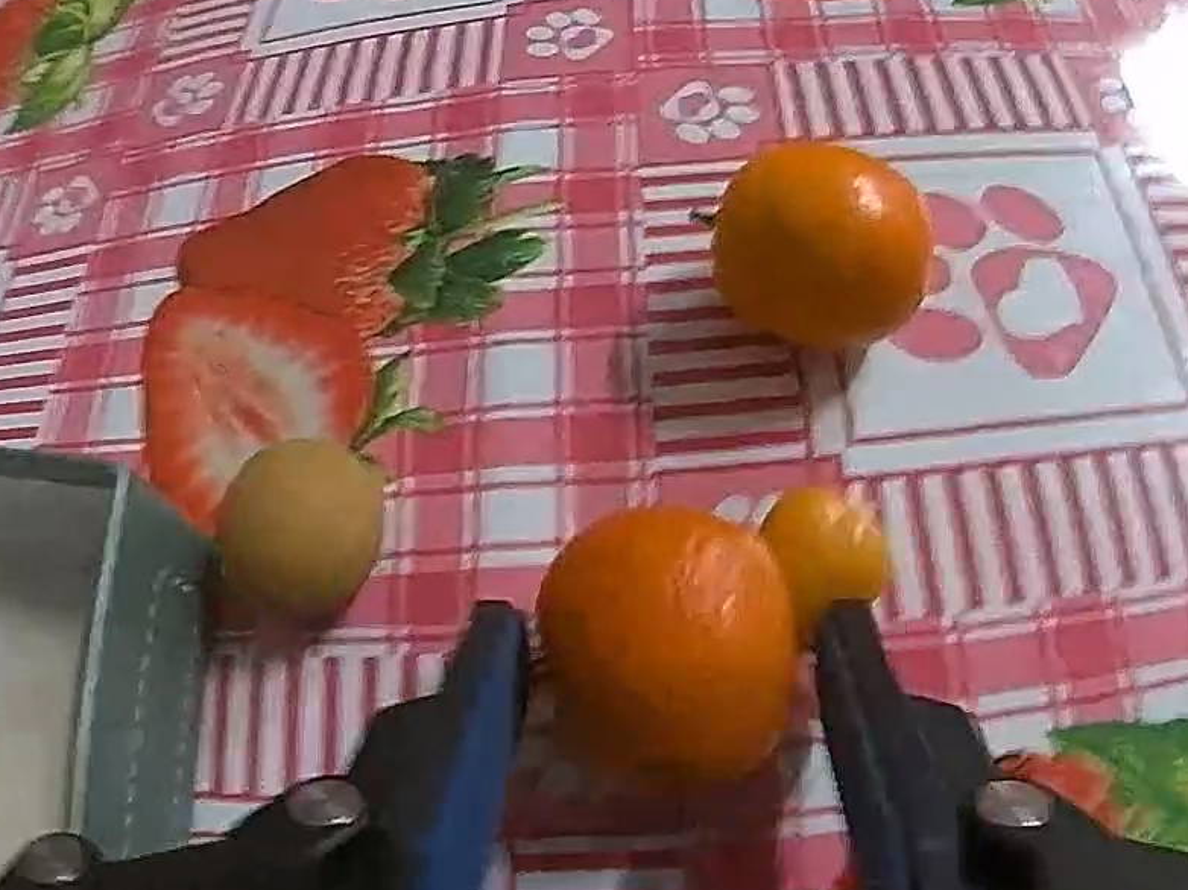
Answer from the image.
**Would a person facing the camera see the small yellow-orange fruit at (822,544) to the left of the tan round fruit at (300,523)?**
Yes

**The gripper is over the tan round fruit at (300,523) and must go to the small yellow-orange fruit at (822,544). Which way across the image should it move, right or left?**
Right

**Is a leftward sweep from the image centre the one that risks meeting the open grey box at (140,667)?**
Yes

